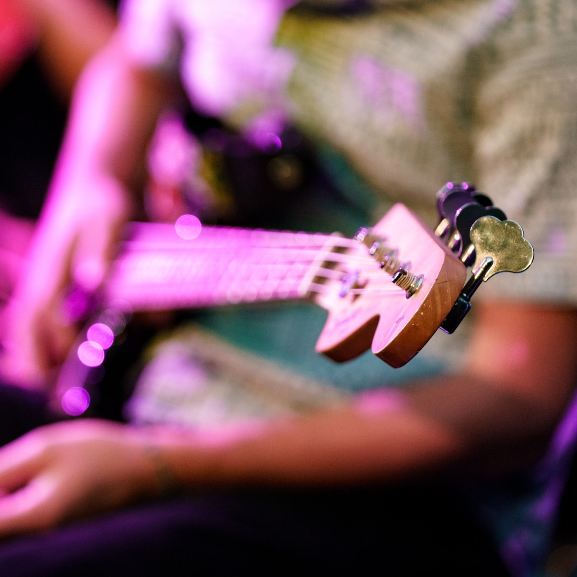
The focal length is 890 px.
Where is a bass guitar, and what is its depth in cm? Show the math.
Pixel: (317, 269)
Endpoints: (99, 297), (531, 258)
Apparent size = sqrt((531 - 99)**2 + (297 - 258)**2) = 434 px
Physical size ~ 29.4 cm
Depth = focal length * physical size / apparent size = 890 * 29.4 / 434 = 60.3 cm
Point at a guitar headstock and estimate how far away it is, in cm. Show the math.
Pixel: (415, 276)
Endpoints: (316, 343), (505, 217)
Apparent size = sqrt((505 - 316)**2 + (343 - 217)**2) = 227 px
Physical size ~ 13.4 cm
Depth = focal length * physical size / apparent size = 890 * 13.4 / 227 = 52.5 cm
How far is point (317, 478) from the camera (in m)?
0.785
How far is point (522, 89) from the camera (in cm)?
70.5
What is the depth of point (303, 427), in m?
0.798
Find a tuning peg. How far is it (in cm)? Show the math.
Pixel: (491, 259)
Endpoints: (445, 330), (515, 222)
Apparent size = sqrt((515 - 445)**2 + (330 - 222)**2) = 129 px
Physical size ~ 7.2 cm
Depth = focal length * physical size / apparent size = 890 * 7.2 / 129 = 49.7 cm
